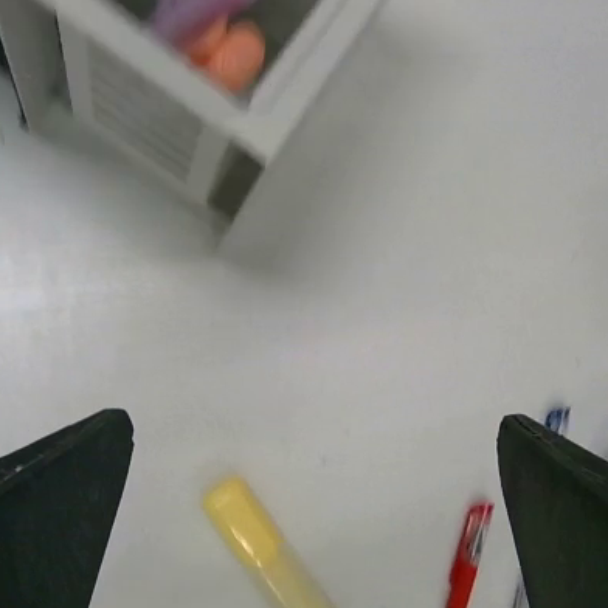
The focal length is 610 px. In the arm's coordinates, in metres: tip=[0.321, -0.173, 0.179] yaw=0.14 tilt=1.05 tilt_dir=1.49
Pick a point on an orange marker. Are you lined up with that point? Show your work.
Orange marker: at (234, 50)
Spot straight below the gripper: (203, 425)
Gap right in the image ≈ -0.013 m, ignoring height (the point only appears right of the landing spot because of the viewpoint)
Gap up in the image ≈ 0.124 m
Image right, in the arm's axes = (cos(yaw), sin(yaw)) = (cos(0.14), sin(0.14)) = (0.990, 0.140)
Image up, in the arm's axes = (-sin(yaw), cos(yaw)) = (-0.140, 0.990)
Move = gap right × image right + gap up × image up = -0.013 × (0.990, 0.140) + 0.124 × (-0.140, 0.990) = (-0.030, 0.121) m
Goal = tip + move = (0.321, -0.173) + (-0.030, 0.121) = (0.291, -0.052) m
Length of the move = √((-0.030)² + 0.121²) = 0.125 m
Lined up (within 0.02 m)? 0.125 ≥ 0.02, so no
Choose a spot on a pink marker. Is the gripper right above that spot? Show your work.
Pink marker: at (213, 0)
Spot straight below the gripper: (203, 425)
Gap right in the image ≈ -0.021 m
Gap up in the image ≈ 0.140 m
Image right, in the arm's axes = (cos(yaw), sin(yaw)) = (cos(0.14), sin(0.14)) = (0.990, 0.140)
Image up, in the arm's axes = (-sin(yaw), cos(yaw)) = (-0.140, 0.990)
Move = gap right × image right + gap up × image up = -0.021 × (0.990, 0.140) + 0.140 × (-0.140, 0.990) = (-0.040, 0.136) m
Goal = tip + move = (0.321, -0.173) + (-0.040, 0.136) = (0.281, -0.037) m
Length of the move = √((-0.040)² + 0.136²) = 0.142 m
Lined up (within 0.02 m)? 0.142 ≥ 0.02, so no
